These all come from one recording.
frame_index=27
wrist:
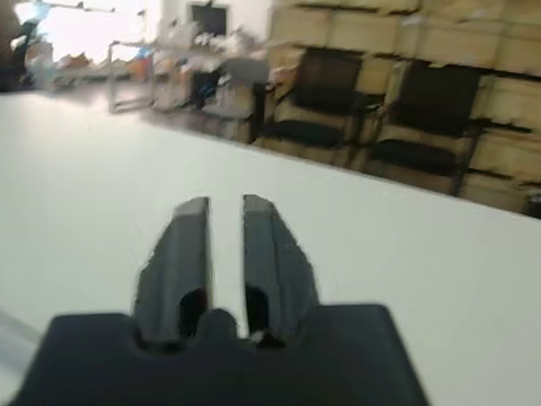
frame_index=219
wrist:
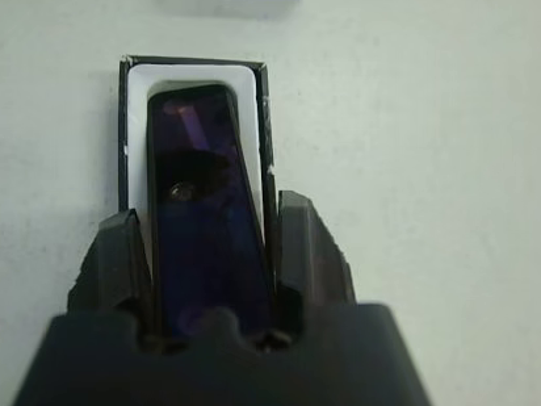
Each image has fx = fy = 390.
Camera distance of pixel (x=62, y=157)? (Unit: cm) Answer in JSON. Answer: {"value_cm": 13}
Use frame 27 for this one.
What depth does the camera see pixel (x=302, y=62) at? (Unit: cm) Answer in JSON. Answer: {"value_cm": 267}
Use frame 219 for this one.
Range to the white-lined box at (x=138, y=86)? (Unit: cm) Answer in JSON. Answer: {"value_cm": 12}
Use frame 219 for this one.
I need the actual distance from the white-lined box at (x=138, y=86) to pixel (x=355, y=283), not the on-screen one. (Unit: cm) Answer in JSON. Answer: {"value_cm": 11}
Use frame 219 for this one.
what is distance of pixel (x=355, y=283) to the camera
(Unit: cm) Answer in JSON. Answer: {"value_cm": 15}
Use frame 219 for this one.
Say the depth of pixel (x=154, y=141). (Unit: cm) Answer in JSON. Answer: {"value_cm": 12}
